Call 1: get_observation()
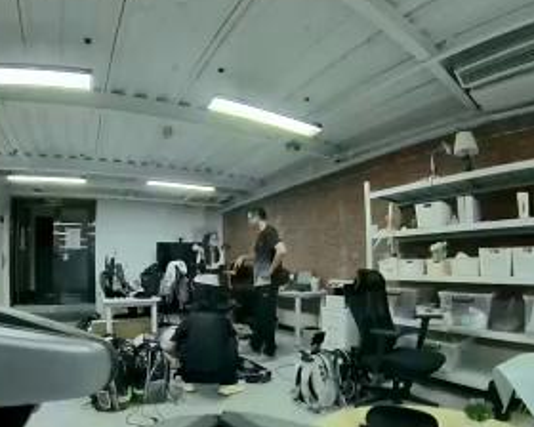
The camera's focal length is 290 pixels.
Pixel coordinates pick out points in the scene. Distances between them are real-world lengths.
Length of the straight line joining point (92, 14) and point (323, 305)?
3.75 m
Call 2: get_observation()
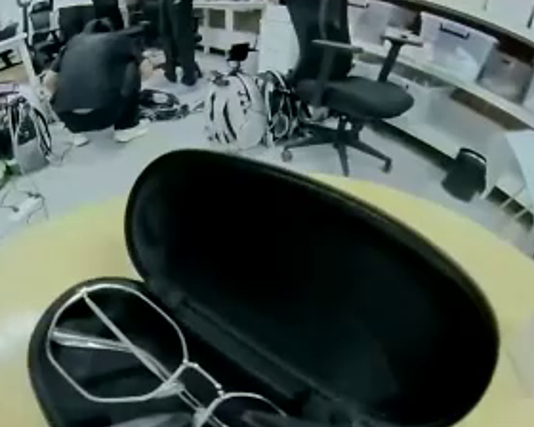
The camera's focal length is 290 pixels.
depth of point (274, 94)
1.72 m
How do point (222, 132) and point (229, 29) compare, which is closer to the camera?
point (222, 132)
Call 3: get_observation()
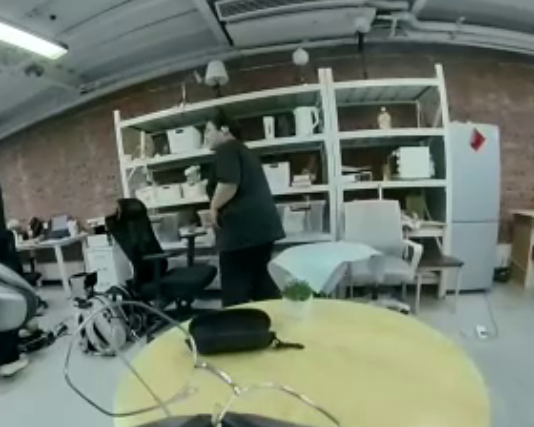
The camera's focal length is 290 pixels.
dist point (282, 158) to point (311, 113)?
0.66 m
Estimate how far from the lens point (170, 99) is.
3.16 m
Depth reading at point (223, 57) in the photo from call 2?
3.55 m
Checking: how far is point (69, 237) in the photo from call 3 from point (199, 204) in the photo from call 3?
1.78 m
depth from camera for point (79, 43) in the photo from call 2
1.48 m
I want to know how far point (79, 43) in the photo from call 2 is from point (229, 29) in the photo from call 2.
1.79 m
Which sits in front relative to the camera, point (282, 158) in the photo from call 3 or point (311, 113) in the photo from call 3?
point (311, 113) in the photo from call 3
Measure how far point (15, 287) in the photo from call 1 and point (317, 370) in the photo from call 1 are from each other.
5.28 m
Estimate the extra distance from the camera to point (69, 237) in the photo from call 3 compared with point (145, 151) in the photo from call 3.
0.47 m
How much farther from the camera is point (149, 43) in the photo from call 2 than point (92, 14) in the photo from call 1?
1.23 m
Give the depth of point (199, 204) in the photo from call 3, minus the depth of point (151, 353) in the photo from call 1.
1.04 m
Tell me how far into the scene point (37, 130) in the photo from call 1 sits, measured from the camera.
2.94 m
